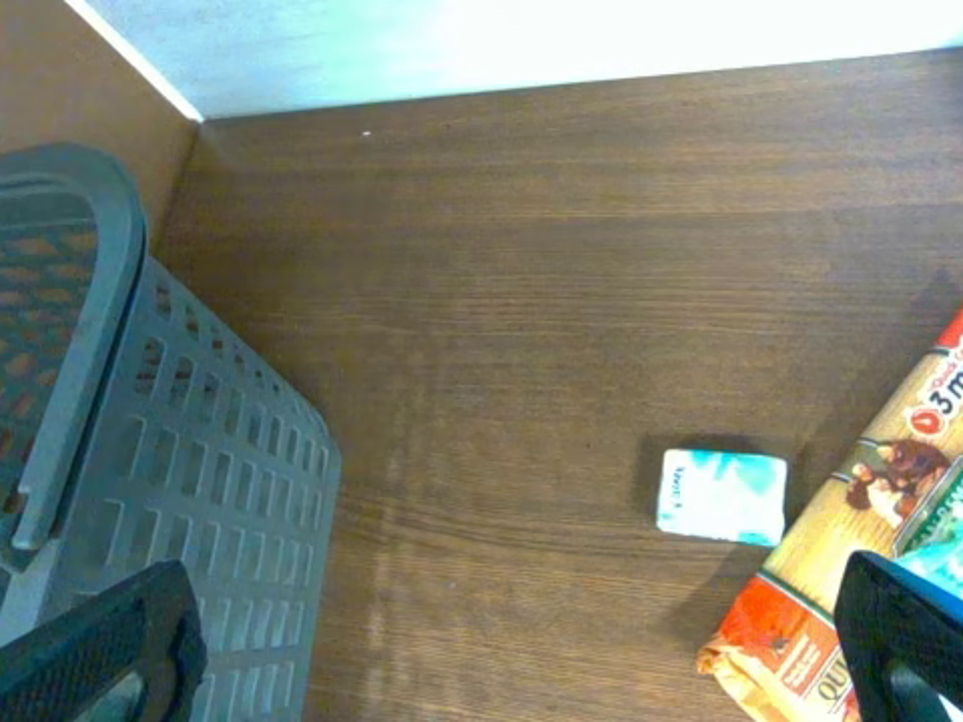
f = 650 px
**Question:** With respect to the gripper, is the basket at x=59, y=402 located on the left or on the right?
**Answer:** The lateral correction needed for the basket at x=59, y=402 is to the left.

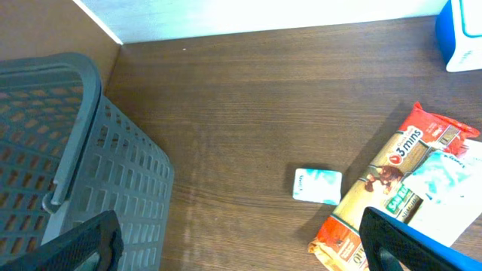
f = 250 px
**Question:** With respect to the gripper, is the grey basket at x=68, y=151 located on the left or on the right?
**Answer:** The lateral correction needed for the grey basket at x=68, y=151 is to the left.

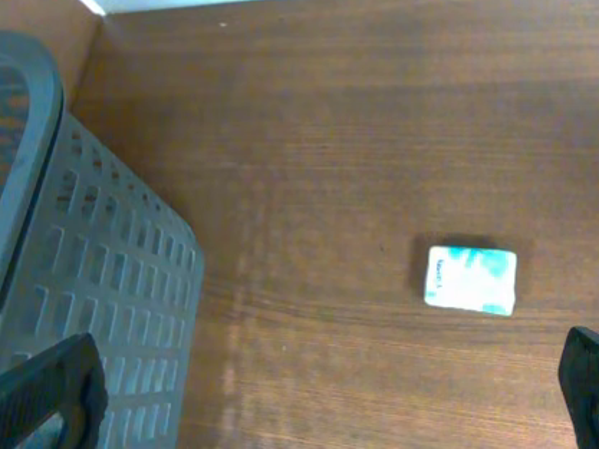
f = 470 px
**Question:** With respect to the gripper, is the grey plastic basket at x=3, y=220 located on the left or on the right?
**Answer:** The lateral correction needed for the grey plastic basket at x=3, y=220 is to the left.

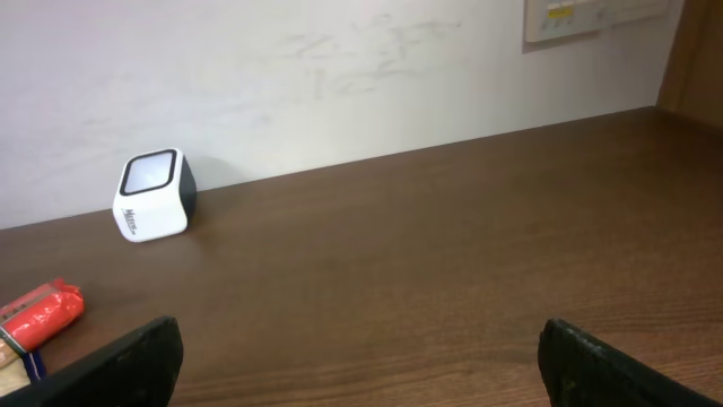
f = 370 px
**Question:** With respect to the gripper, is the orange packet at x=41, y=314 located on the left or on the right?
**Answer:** The lateral correction needed for the orange packet at x=41, y=314 is to the left.

